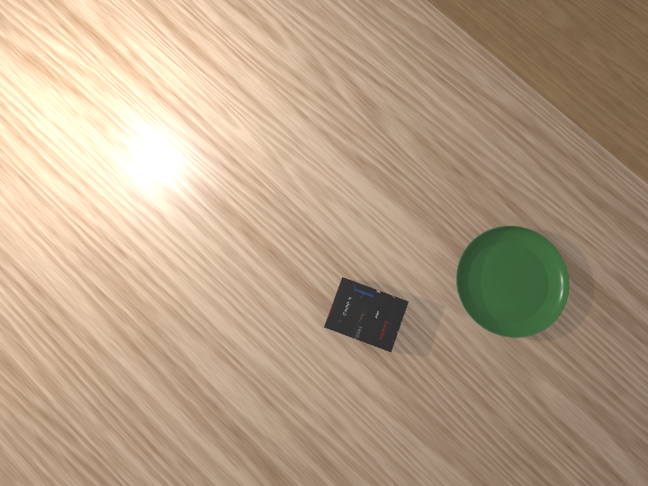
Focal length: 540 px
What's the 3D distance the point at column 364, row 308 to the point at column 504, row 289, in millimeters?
Roughly 224 mm.
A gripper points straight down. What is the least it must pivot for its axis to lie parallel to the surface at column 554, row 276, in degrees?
Roughly 63 degrees.
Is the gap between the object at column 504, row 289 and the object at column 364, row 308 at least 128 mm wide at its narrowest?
No.
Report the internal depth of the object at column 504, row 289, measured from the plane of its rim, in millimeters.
Roughly 20 mm.
